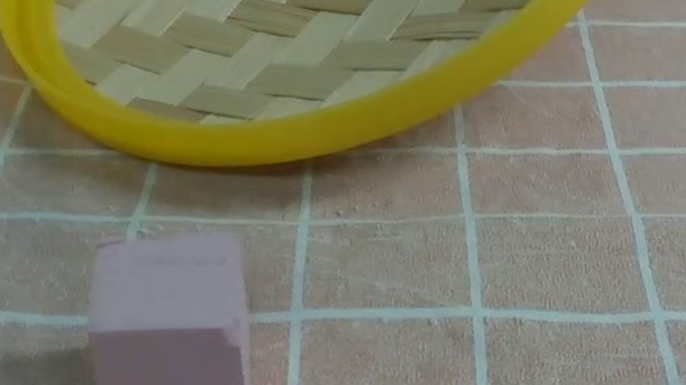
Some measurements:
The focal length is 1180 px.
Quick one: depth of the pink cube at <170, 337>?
0.264 metres

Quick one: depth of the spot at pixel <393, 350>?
0.305 metres

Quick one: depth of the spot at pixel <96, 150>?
0.380 metres

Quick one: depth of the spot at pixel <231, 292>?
0.273 metres

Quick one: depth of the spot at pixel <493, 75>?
0.354 metres

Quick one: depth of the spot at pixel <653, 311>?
0.315 metres

